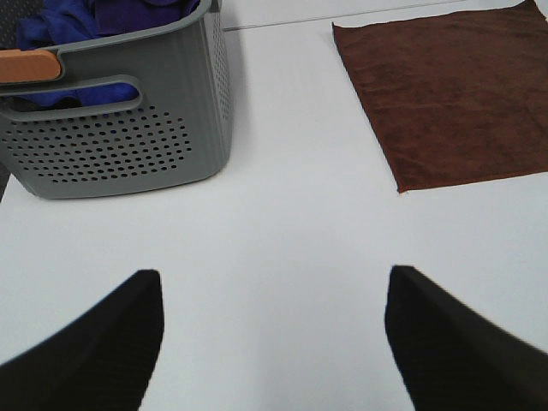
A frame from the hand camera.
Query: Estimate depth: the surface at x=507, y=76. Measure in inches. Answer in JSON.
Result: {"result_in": 22.2}
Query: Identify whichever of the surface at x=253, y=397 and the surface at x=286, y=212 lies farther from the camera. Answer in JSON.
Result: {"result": "surface at x=286, y=212"}
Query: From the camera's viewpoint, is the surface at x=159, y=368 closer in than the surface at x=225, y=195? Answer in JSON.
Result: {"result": true}
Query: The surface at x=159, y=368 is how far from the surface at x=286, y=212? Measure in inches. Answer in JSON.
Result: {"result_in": 7.5}
